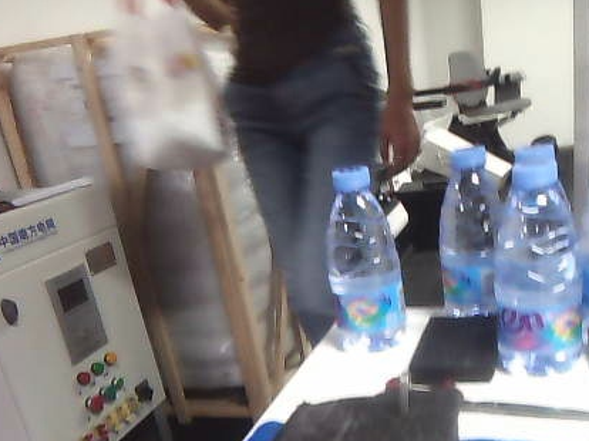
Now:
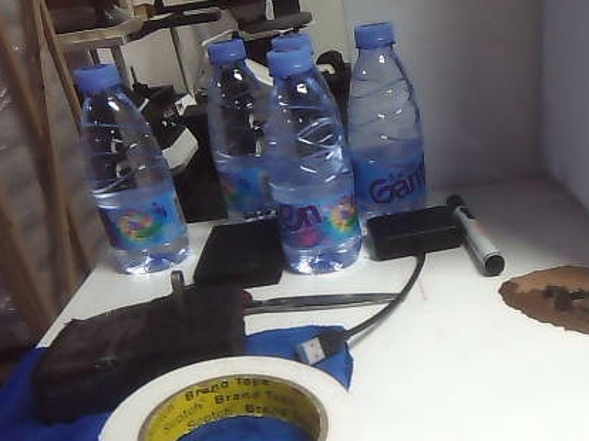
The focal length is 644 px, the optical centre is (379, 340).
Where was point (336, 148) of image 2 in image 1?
[569, 258]
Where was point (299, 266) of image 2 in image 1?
[512, 368]
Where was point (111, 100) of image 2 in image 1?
[360, 199]
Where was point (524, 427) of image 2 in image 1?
out of view
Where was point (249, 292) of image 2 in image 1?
[461, 389]
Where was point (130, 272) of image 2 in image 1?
[350, 350]
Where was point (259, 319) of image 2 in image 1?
[471, 421]
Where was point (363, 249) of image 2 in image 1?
[583, 358]
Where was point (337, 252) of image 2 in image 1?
[556, 359]
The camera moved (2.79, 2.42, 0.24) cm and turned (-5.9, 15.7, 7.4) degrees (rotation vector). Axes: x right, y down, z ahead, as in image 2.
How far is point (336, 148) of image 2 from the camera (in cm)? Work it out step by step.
Match in image 1: (569, 258)
Lens distortion: small
Corrected for the turn = (569, 258) rotated by (5.9, -15.7, -7.4) degrees = (373, 182)
Disparity in x = 373 - 336 = 37 px
Pixels from centre = 373 - 379 = -6 px
Depth = (focal length × move right - pixels from centre × move ahead) / disparity = (644 × 2.79 - (-6) × 0.24) / 37 = (1796.76 - (-1.44)) / 37 = 1798.2 / 37 = 48.6 cm
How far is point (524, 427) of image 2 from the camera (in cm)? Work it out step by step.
Match in image 1: out of view, so can't triangulate
Depth ≈ 34.4 cm
